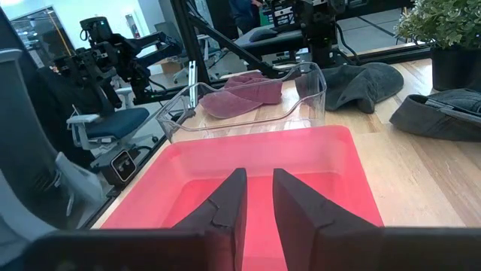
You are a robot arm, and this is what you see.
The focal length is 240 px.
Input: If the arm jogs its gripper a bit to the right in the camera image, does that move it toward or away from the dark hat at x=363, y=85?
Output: toward
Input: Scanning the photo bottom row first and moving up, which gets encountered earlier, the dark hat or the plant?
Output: the dark hat
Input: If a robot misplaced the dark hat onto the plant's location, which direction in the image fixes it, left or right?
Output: left
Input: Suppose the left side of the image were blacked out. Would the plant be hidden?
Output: no
